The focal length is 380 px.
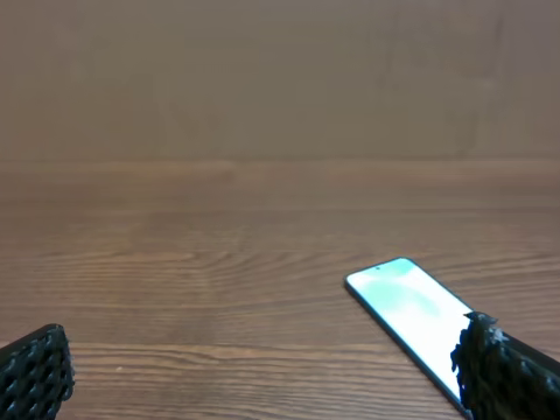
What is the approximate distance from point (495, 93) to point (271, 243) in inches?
16.68

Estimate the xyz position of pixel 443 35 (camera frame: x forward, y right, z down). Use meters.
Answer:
(0.544, 0.228, -0.244)

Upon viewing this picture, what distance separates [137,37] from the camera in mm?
530

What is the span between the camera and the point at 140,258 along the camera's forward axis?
391 mm

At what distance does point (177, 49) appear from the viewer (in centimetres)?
53.9

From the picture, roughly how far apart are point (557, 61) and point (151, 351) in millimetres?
652

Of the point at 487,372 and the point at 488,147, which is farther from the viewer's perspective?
the point at 488,147

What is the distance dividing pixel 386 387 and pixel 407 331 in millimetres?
52

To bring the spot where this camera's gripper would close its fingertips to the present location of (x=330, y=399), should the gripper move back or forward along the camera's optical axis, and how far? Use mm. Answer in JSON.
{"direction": "forward", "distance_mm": 167}

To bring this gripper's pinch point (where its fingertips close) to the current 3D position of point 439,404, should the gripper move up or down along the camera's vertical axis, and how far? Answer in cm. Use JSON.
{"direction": "down", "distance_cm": 9.7}

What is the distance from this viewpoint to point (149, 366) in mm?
280

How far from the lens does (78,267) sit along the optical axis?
37.7 cm

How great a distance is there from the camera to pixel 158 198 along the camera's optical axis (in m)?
0.50

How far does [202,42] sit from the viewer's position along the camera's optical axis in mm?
536

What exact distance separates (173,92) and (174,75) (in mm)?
26

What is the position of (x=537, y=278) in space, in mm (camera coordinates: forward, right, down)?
(374, 243, 65)

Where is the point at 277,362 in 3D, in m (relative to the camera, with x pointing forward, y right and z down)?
(0.286, -0.003, 0.115)

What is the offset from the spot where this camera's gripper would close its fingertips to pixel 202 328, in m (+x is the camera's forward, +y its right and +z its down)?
(0.217, -0.057, 0.065)

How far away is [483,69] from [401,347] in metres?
0.46

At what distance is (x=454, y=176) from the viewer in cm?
56.5

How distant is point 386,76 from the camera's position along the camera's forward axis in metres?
0.57

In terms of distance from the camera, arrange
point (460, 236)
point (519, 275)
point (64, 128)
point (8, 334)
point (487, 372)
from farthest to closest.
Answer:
1. point (64, 128)
2. point (460, 236)
3. point (519, 275)
4. point (8, 334)
5. point (487, 372)

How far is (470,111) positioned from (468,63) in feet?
0.24

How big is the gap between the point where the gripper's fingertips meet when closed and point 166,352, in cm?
22.6

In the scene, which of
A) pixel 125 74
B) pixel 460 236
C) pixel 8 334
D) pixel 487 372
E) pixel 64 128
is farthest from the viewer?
pixel 64 128

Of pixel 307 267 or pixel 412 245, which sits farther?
pixel 412 245
